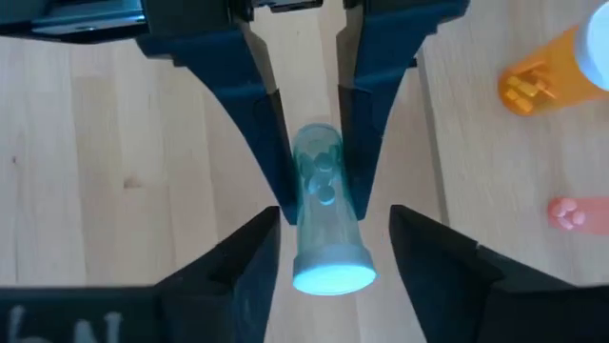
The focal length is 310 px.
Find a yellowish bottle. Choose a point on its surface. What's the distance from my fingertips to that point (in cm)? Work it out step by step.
Where the fingertips would meet: pixel (332, 223), depth ≈ 10.9 cm
Yellowish bottle: pixel (559, 79), depth ≈ 16.9 cm
Forward = object depth − fingertip depth = 16.9 − 10.9 = 6.0 cm
Right of the fingertips ≈ 13.3 cm
Down from the fingertips ≈ -6.9 cm
Straight-line distance = √(forward² + right² + down²) = √(6.0² + 13.3² + (-6.9)²) = 16.1 cm
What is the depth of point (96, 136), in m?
0.330
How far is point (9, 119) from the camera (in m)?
0.326
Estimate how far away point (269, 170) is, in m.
0.106
